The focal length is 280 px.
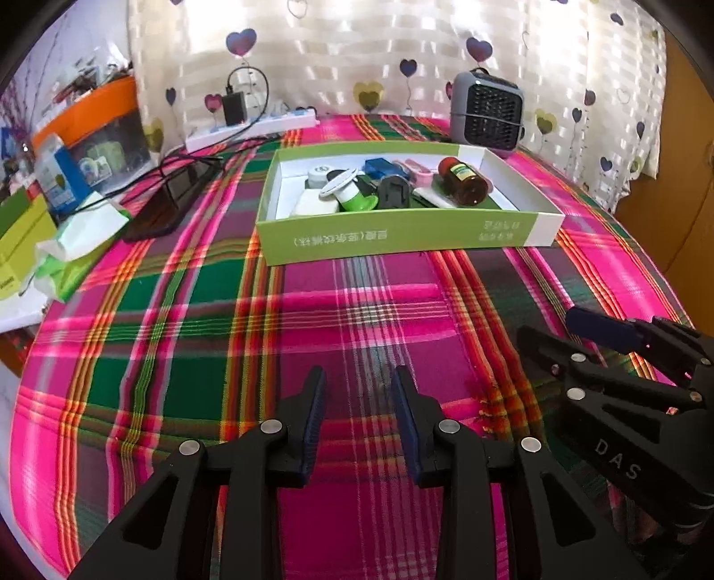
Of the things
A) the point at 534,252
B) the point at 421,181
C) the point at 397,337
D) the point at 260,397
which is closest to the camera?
the point at 260,397

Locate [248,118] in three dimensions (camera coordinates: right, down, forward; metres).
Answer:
(-0.216, -0.369, 0.429)

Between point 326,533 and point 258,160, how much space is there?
37.6 centimetres

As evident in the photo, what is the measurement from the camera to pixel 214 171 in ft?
0.95

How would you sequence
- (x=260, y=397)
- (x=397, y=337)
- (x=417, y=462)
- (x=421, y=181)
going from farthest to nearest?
(x=421, y=181) → (x=397, y=337) → (x=260, y=397) → (x=417, y=462)

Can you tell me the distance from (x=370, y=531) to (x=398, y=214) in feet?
0.54

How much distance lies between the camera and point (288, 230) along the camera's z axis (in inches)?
6.21

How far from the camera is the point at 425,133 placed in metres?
0.41

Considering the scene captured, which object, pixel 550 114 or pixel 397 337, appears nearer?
pixel 397 337

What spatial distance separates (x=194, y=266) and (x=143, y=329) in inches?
2.45

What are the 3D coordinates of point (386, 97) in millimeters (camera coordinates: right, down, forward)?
(65, -449, 476)

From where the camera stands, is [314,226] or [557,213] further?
[557,213]

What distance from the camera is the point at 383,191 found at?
200mm

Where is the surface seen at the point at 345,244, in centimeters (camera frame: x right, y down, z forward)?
(-0.7, -3.7, 17.3)

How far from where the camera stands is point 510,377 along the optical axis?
0.13 meters

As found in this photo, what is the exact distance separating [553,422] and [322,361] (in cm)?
12.7

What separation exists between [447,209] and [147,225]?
275mm

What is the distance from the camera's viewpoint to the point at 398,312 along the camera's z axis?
15.4 centimetres

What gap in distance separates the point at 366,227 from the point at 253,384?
111 millimetres

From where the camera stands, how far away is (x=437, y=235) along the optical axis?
0.18 metres

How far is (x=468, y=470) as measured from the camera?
0.189 ft

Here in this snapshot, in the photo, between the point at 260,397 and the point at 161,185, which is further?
the point at 161,185

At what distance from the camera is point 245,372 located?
0.13 metres
